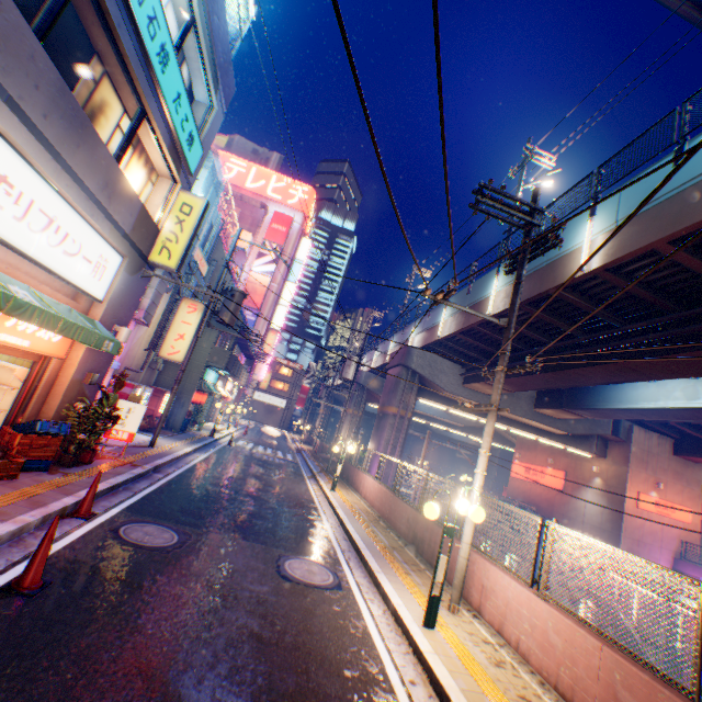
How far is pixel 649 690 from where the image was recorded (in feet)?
13.4

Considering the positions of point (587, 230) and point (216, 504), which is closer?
point (216, 504)

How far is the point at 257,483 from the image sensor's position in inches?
553

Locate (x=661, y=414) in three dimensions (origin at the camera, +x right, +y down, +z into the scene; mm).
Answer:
(14964, 3035, 16891)

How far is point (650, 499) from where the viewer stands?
24.2m

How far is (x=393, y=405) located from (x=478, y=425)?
19.6 meters

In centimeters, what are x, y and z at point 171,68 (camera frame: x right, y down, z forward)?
(-421, -663, 823)

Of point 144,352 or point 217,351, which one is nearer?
point 144,352

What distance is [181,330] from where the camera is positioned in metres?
17.9

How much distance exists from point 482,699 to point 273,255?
148 feet

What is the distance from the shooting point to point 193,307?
18188 mm

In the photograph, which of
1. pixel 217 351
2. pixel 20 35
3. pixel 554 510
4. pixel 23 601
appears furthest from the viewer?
pixel 554 510

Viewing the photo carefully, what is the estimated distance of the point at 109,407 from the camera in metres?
9.77

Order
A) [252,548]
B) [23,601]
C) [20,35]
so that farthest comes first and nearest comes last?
[252,548]
[20,35]
[23,601]

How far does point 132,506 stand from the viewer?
7883 millimetres

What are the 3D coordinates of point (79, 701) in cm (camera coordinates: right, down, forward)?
(-242, 312, 313)

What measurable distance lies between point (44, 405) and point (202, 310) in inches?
412

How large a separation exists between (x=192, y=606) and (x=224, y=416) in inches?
1312

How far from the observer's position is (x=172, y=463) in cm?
1298

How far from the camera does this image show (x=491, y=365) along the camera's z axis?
20516mm

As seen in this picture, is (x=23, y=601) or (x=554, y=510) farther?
(x=554, y=510)

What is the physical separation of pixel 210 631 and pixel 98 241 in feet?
26.5

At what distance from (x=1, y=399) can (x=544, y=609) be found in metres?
11.2
